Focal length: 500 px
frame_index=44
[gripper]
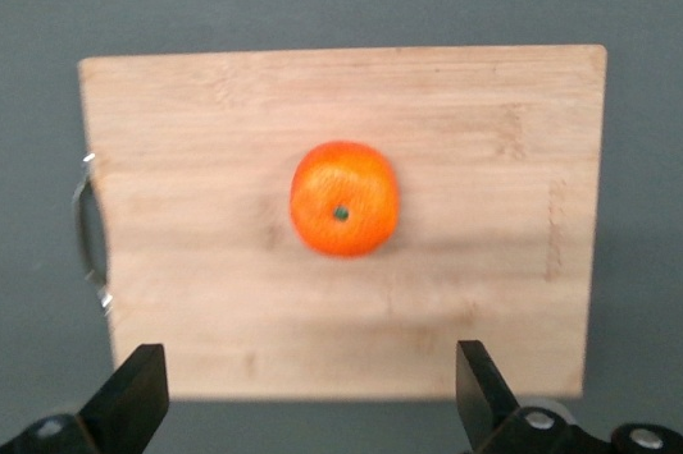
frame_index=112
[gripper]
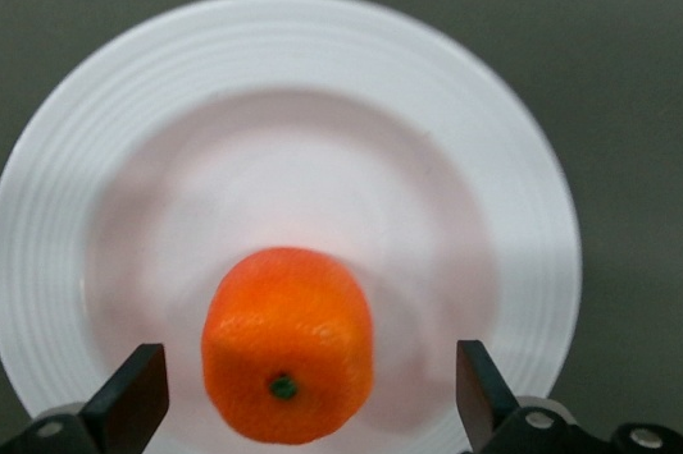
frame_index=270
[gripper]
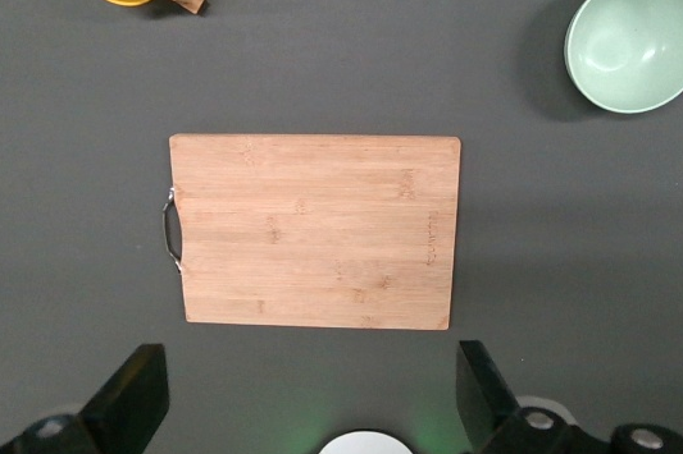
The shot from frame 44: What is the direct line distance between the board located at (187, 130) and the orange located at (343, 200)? Close to 4.8 inches.
